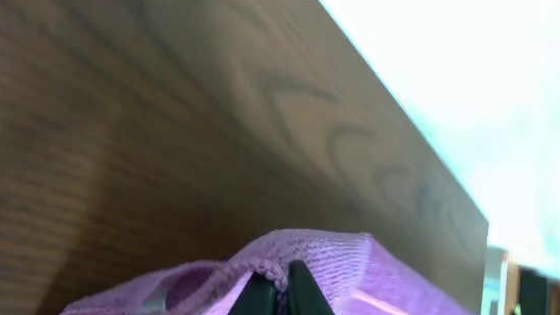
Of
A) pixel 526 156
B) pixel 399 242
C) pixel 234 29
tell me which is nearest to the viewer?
pixel 234 29

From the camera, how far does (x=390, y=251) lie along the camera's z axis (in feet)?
1.342

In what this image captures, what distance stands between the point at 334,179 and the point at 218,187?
13.3cm

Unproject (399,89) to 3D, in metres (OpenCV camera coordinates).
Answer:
(0.142, -0.080, 0.396)

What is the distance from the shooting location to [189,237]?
0.193 meters

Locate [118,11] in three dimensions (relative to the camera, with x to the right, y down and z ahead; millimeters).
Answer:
(-78, -70, 159)

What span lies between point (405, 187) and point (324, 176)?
19.3 centimetres

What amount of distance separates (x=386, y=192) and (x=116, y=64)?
32.1 centimetres

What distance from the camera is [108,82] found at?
0.157m

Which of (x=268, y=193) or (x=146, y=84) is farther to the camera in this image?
(x=268, y=193)

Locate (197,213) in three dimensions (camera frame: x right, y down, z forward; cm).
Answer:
(-4.9, 3.3, 19.6)

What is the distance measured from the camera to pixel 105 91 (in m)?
0.156

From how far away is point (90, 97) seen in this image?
15.1cm

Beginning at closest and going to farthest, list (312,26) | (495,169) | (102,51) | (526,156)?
1. (102,51)
2. (312,26)
3. (526,156)
4. (495,169)

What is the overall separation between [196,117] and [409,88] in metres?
0.292

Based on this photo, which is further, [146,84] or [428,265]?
[428,265]

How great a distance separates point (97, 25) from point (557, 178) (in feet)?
2.153

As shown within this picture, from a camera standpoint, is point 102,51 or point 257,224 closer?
point 102,51

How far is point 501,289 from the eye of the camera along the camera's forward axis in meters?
1.007

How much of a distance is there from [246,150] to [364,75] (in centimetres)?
17.9

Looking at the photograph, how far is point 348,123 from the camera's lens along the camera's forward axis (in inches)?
12.65

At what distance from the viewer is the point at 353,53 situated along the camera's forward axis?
0.325 meters

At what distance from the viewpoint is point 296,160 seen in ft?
0.868
